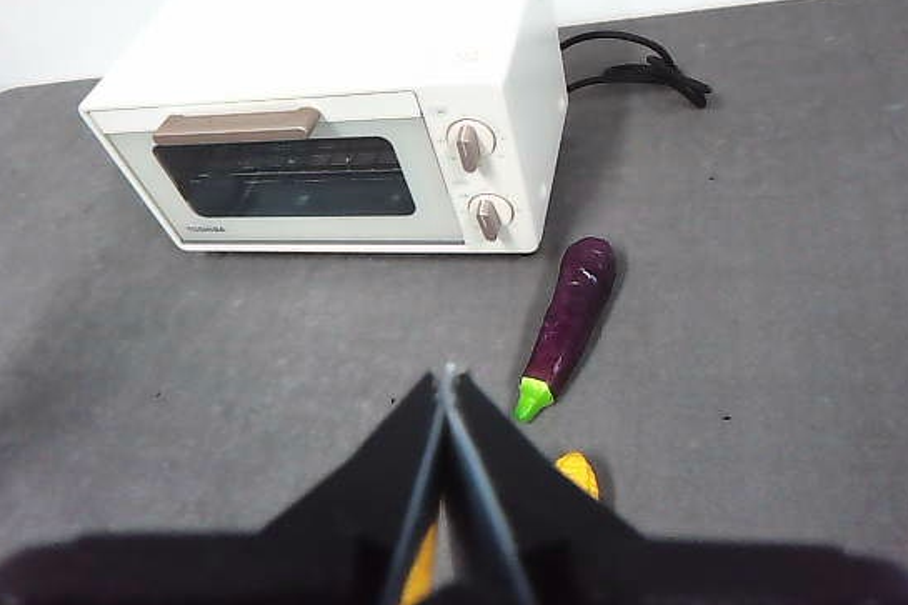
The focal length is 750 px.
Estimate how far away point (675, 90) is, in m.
0.778
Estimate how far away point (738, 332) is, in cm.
56.6
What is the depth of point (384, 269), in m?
0.695
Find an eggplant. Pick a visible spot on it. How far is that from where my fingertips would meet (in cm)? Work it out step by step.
Where the fingertips would meet: pixel (450, 389), depth ≈ 13.4 cm
Eggplant: pixel (588, 264), depth ≈ 59.1 cm
Forward = object depth - fingertip depth = 59.1 - 13.4 = 45.7 cm
Right of the fingertips ≈ 10.8 cm
Down from the fingertips ≈ -1.0 cm
Straight-line distance = √(forward² + right² + down²) = √(45.7² + 10.8² + (-1.0)²) = 47.0 cm
